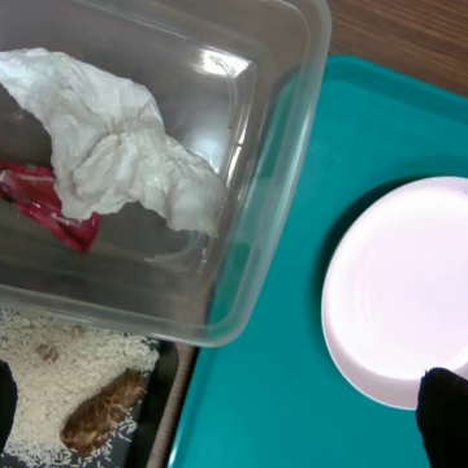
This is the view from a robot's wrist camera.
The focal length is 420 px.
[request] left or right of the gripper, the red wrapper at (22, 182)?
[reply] left
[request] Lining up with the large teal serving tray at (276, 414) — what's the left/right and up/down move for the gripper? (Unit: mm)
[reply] right: 48 and down: 212
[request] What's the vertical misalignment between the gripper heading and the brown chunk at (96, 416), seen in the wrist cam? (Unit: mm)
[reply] down: 178
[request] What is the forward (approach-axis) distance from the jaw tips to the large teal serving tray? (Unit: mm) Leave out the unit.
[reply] 175
